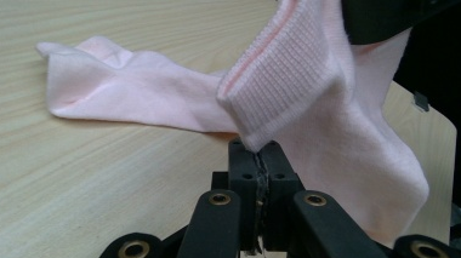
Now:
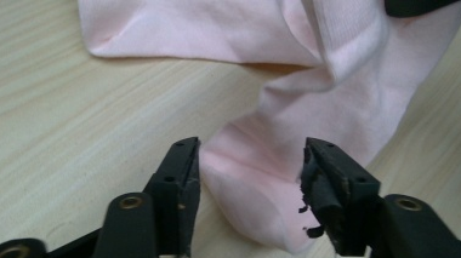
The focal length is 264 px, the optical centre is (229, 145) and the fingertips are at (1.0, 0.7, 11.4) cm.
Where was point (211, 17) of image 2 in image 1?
[177, 91]
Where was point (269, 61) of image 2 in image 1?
[230, 130]
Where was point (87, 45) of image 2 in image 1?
[50, 105]
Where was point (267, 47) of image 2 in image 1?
[227, 118]
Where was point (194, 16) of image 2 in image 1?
[161, 89]
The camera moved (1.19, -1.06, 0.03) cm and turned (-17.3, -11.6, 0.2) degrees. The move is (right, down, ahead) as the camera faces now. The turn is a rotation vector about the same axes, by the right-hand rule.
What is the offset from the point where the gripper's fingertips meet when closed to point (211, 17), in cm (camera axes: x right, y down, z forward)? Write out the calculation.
Match in image 1: (177, 91)
Lens distortion: small
Corrected for the turn = (177, 91) rotated by (17.3, 11.6, -0.2) degrees = (228, 2)
Parallax in x = 228 − 211 = 17 px
Pixels from centre = 228 − 229 = -1 px
Depth = (focal length × move right − pixels from centre × move ahead) ÷ parallax = (264 × 1.19 − (-1) × 0.03) ÷ 17 = (314.16 − (-0.03)) ÷ 17 = 314.19 ÷ 17 = 18.5 cm
Right of the camera = (x − centre x) × depth ÷ focal length = (211 − 229) × 18.5 ÷ 264 = -1.3 cm
Down from the camera = (y − centre y) × depth ÷ focal length = (17 − 145) × 18.5 ÷ 264 = -9.0 cm
Offset = (right, down, depth) − fingertips = (-1.3, -9.0, 18.5) − (1.0, 0.7, 11.4) = (-2.3, -9.7, 7.1) cm
Would the fingertips close on that exact spot? no
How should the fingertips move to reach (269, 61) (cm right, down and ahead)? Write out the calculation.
Match in image 1: (230, 130)
Lens distortion: small
Corrected for the turn = (230, 130) rotated by (17.3, 11.6, -0.2) degrees = (286, 44)
Parallax in x = 286 − 269 = 17 px
Pixels from centre = 286 − 229 = 57 px
Depth = (focal length × move right − pixels from centre × move ahead) ÷ parallax = (264 × 1.19 − 57 × 0.03) ÷ 17 = (314.16 − 1.71) ÷ 17 = 312.45 ÷ 17 = 18.4 cm
Right of the camera = (x − centre x) × depth ÷ focal length = (269 − 229) × 18.4 ÷ 264 = 2.8 cm
Down from the camera = (y − centre y) × depth ÷ focal length = (61 − 145) × 18.4 ÷ 264 = -5.9 cm
Offset = (right, down, depth) − fingertips = (2.8, -5.9, 18.4) − (1.0, 0.7, 11.4) = (1.8, -6.6, 7.0) cm
Would the fingertips close on that exact spot? no
